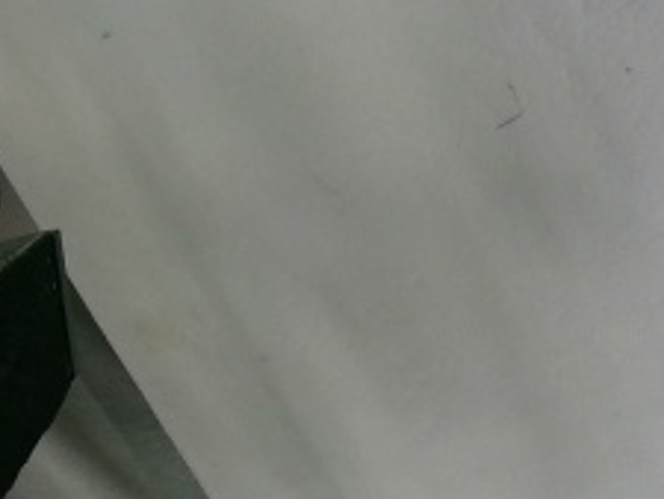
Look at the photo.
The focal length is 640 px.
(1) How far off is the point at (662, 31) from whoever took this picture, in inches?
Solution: roughly 4.7 in
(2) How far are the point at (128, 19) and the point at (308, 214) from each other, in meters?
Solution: roughly 0.053 m
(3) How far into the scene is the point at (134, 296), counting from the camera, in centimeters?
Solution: roughly 14.0 cm
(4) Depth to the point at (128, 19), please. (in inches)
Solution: roughly 4.8 in
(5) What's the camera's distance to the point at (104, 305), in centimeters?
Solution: roughly 14.1 cm
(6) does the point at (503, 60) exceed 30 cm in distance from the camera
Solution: no
